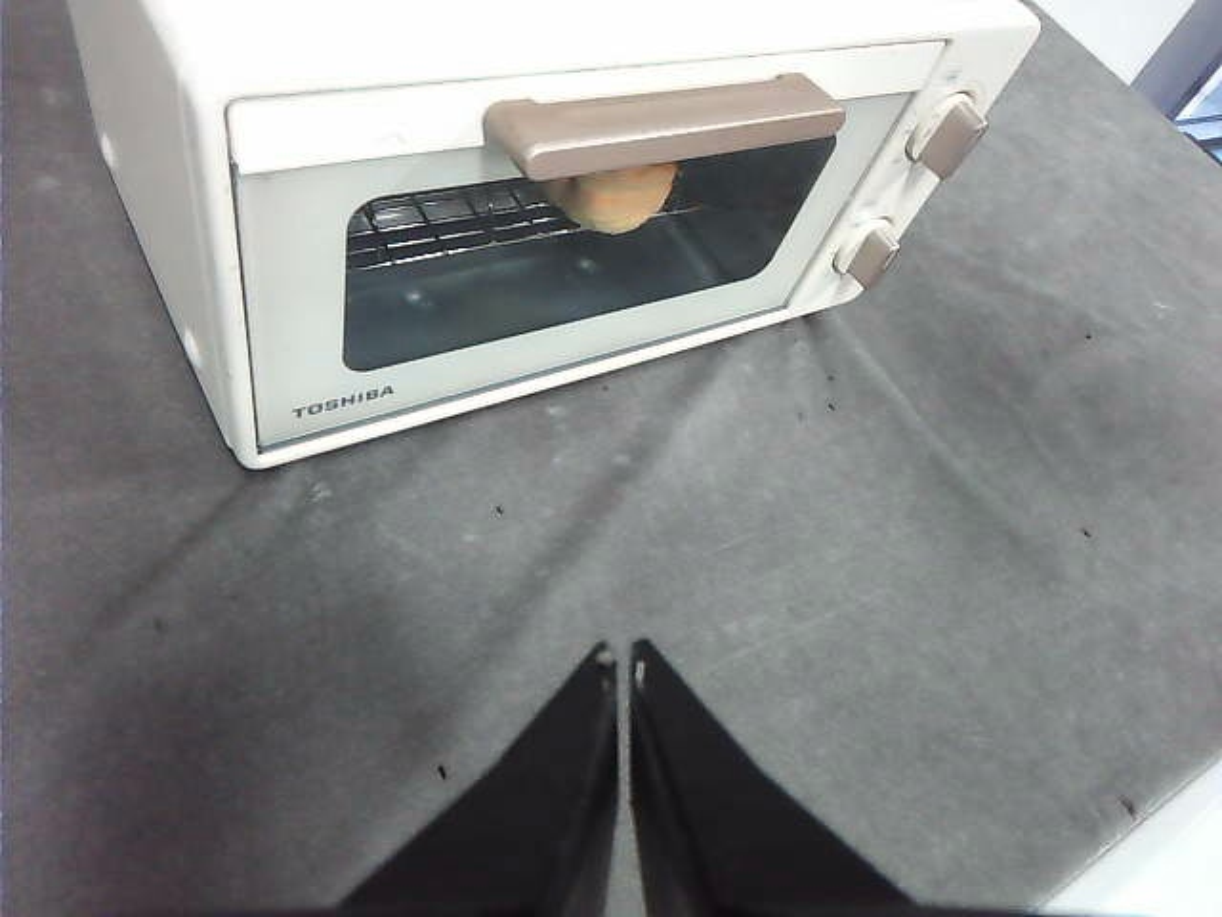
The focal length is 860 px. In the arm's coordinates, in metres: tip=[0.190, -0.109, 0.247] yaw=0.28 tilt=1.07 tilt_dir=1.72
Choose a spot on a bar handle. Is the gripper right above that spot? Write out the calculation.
Bar handle: pixel (661, 127)
Going straight down, the gripper lands: below the image
Offset right in the image ≈ 0.018 m
Offset up in the image ≈ 0.198 m
Image right, in the arm's axes = (cos(yaw), sin(yaw)) = (cos(0.28), sin(0.28)) = (0.961, 0.276)
Image up, in the arm's axes = (-sin(yaw), cos(yaw)) = (-0.276, 0.961)
Move = offset right × image right + offset up × image up = 0.018 × (0.961, 0.276) + 0.198 × (-0.276, 0.961) = (-0.037, 0.195) m
Target = tip + move = (0.190, -0.109) + (-0.037, 0.195) = (0.153, 0.086) m
Length of the move = √((-0.037)² + 0.195²) = 0.198 m
Lined up (within 0.02 m)? 0.198 ≥ 0.02, so no
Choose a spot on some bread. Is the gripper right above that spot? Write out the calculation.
Bread: pixel (623, 195)
Going straight down, the gripper lands: below the image
Offset right in the image ≈ 0.020 m
Offset up in the image ≈ 0.252 m
Image right, in the arm's axes = (cos(yaw), sin(yaw)) = (cos(0.28), sin(0.28)) = (0.961, 0.276)
Image up, in the arm's axes = (-sin(yaw), cos(yaw)) = (-0.276, 0.961)
Move = offset right × image right + offset up × image up = 0.020 × (0.961, 0.276) + 0.252 × (-0.276, 0.961) = (-0.050, 0.248) m
Target = tip + move = (0.190, -0.109) + (-0.050, 0.248) = (0.140, 0.139) m
Length of the move = √((-0.050)² + 0.248²) = 0.253 m
Lined up (within 0.02 m)? 0.253 ≥ 0.02, so no
